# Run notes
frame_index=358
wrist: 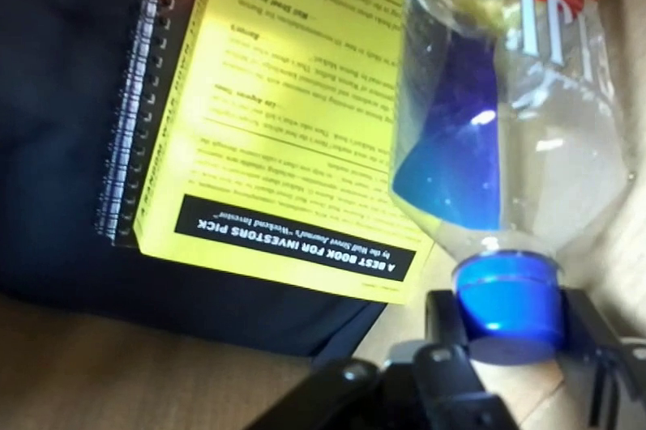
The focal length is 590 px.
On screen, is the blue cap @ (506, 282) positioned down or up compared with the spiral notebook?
down

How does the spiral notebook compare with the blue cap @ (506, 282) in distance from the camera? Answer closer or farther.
farther

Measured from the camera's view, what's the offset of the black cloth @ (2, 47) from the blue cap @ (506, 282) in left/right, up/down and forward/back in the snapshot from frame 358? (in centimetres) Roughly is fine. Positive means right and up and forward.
(-20, 10, 11)

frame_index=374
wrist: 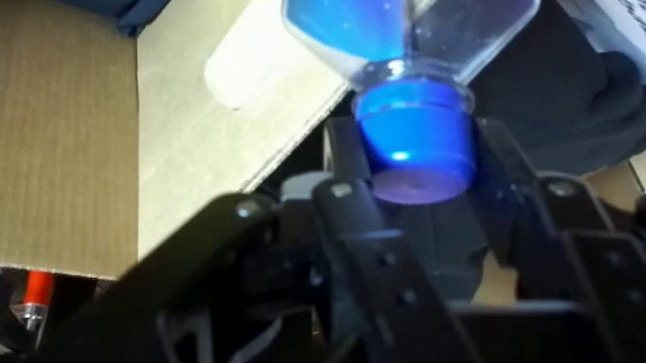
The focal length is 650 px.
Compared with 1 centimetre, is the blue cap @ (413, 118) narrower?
no

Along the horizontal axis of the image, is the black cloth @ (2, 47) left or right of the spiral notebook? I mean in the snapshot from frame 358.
left

